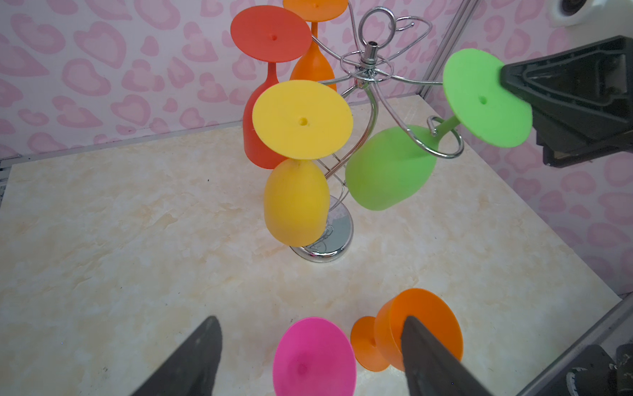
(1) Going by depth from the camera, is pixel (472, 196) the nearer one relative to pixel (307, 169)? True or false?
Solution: false
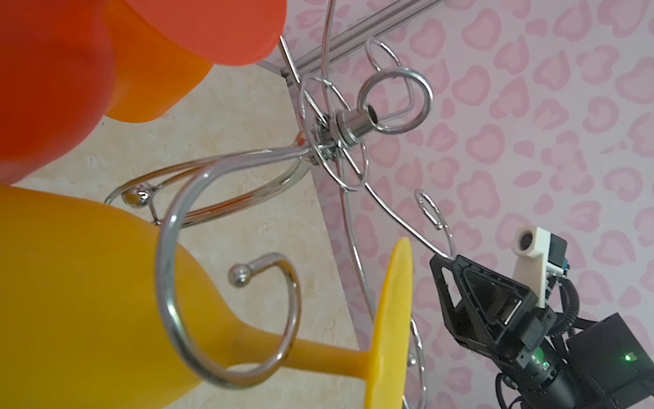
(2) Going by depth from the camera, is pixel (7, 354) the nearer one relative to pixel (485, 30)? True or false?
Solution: true
